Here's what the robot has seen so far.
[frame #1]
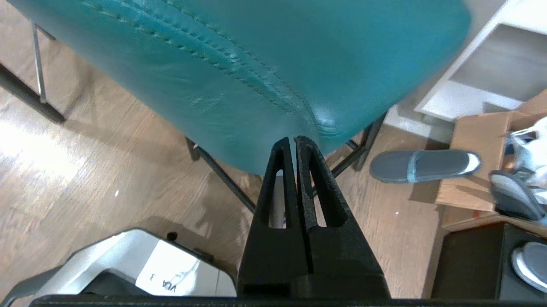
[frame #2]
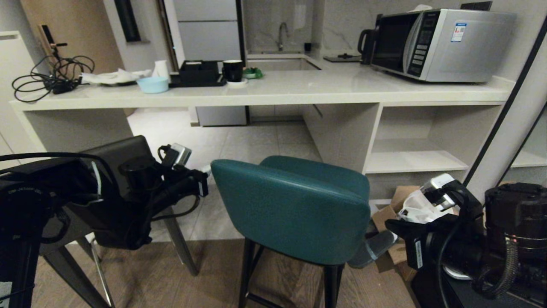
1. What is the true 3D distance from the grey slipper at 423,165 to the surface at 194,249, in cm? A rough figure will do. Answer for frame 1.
69cm
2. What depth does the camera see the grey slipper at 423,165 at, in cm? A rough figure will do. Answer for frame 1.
76cm
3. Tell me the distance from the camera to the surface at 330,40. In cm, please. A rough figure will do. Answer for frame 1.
32cm
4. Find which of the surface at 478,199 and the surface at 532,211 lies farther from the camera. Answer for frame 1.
The surface at 478,199
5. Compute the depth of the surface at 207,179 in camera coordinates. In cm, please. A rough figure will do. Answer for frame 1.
89cm
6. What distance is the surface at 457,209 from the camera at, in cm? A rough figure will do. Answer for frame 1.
76cm
